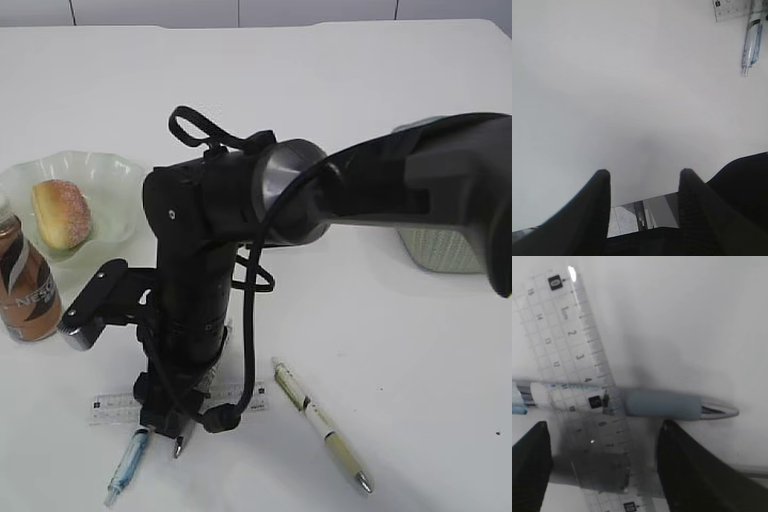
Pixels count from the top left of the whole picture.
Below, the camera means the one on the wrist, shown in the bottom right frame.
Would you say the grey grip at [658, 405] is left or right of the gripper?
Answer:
Right
